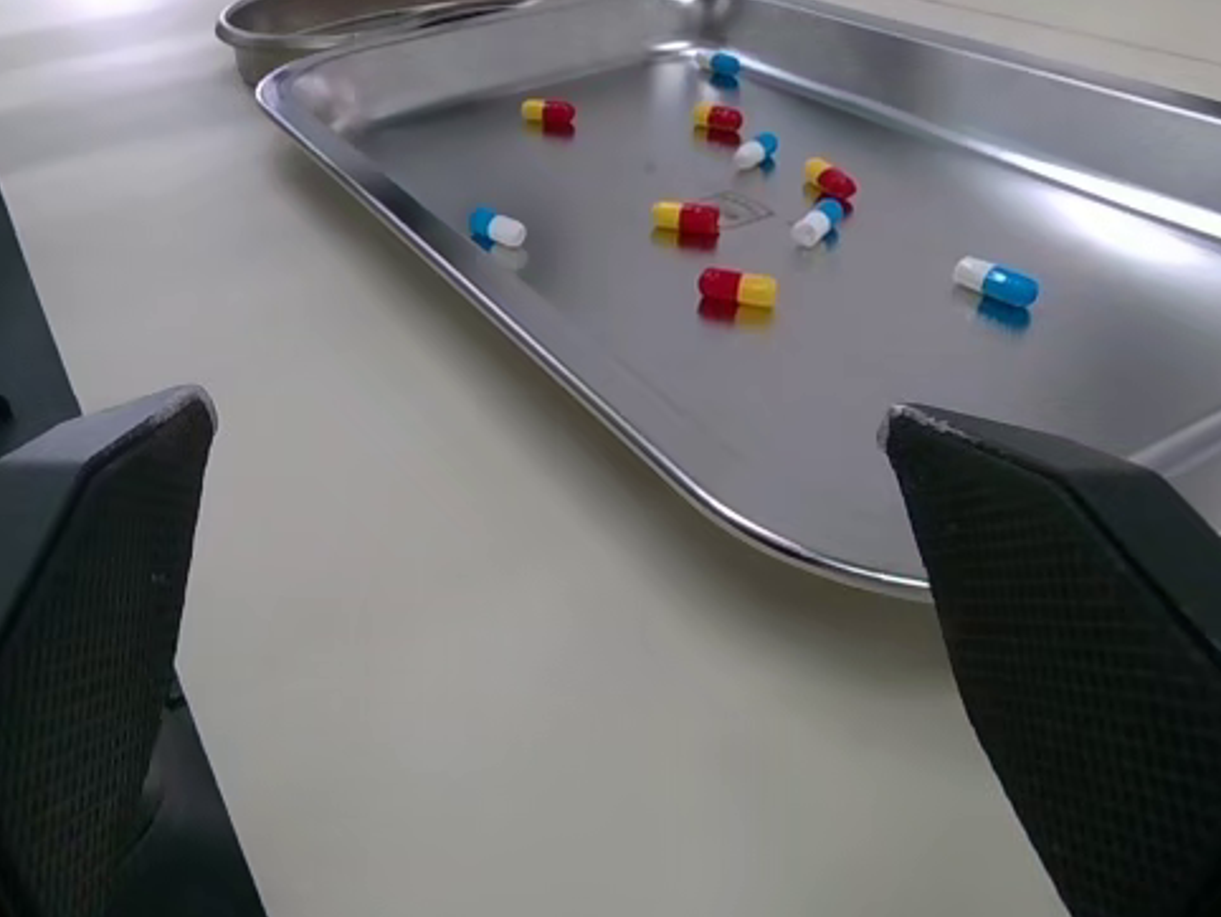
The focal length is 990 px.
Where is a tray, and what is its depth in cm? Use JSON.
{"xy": [1131, 196], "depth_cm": 26.4}
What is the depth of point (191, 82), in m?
0.434
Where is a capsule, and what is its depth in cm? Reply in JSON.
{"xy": [979, 277], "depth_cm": 23.1}
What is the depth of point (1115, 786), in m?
0.068
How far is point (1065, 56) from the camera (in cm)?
37.0
